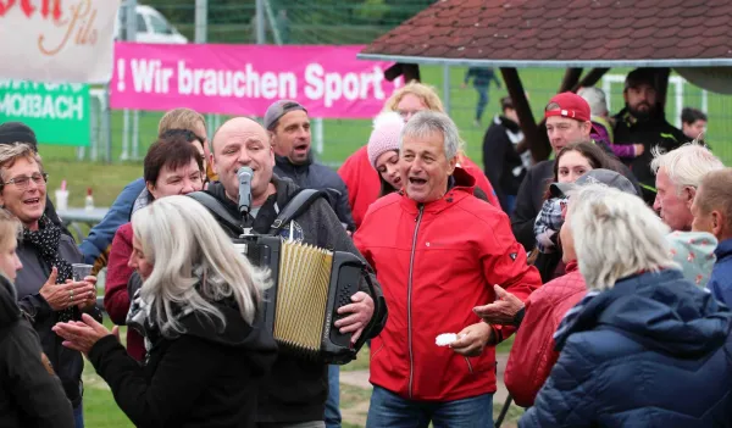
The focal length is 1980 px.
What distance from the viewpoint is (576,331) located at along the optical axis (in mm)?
6409

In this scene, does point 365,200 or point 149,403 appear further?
point 365,200

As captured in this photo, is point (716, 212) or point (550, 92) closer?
point (716, 212)

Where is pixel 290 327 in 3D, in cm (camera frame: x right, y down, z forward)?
(-29, 43, 756)

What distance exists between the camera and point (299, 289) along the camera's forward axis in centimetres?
761

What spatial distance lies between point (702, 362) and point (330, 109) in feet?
56.8

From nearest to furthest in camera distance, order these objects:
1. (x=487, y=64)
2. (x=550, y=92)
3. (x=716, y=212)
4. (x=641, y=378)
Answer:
(x=641, y=378), (x=716, y=212), (x=487, y=64), (x=550, y=92)

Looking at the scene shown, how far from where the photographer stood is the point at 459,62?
577 inches

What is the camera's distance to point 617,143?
14635mm

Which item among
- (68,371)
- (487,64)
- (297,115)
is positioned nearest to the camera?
(68,371)

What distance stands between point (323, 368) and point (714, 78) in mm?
6925

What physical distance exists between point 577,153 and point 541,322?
8.91 ft

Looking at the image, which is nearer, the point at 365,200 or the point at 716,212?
the point at 716,212

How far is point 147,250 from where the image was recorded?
677cm

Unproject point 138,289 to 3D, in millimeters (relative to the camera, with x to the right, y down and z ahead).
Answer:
(-854, 284, 7425)

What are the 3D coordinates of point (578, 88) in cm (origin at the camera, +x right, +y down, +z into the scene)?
(172, -102, 1600)

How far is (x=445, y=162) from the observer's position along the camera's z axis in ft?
29.7

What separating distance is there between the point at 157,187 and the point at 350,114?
1379 cm

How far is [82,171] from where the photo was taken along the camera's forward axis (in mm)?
31590

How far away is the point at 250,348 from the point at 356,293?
1.10m

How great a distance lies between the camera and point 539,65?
14.2 m

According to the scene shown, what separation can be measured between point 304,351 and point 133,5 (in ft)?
64.6

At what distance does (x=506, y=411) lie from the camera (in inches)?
494
